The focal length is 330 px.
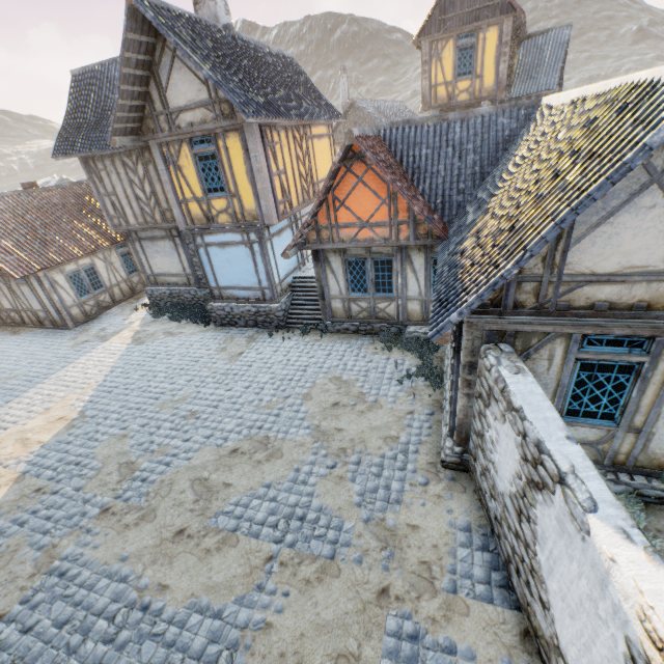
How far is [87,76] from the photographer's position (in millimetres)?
13414

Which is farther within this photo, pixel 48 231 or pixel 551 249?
pixel 48 231

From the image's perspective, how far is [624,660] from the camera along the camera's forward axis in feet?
9.07

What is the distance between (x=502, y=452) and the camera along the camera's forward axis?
4.91 m

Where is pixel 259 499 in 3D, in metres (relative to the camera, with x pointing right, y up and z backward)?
(-1.50, -3.49, -6.92)

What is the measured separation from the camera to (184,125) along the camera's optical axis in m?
10.5

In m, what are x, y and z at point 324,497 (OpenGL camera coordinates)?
(-0.16, -3.38, -6.77)

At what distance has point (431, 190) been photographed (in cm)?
970

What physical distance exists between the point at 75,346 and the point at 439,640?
1635 cm

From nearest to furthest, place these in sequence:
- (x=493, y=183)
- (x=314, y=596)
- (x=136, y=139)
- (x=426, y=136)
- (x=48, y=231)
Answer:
(x=314, y=596) → (x=493, y=183) → (x=426, y=136) → (x=136, y=139) → (x=48, y=231)

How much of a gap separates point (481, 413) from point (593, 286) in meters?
2.53

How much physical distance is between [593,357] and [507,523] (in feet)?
9.34

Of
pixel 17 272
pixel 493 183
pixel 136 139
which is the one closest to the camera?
pixel 493 183

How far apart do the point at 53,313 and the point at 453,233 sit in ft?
58.8

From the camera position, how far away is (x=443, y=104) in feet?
58.1

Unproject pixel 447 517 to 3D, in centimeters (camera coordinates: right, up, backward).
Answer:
(213, -341, -612)

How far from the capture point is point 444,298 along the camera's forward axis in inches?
218

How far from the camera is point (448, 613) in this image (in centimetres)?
491

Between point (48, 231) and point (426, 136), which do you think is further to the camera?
point (48, 231)

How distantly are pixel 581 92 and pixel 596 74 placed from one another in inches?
3939

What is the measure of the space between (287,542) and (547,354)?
557cm

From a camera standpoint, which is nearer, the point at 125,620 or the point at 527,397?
the point at 527,397

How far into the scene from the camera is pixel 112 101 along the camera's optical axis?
12.8m
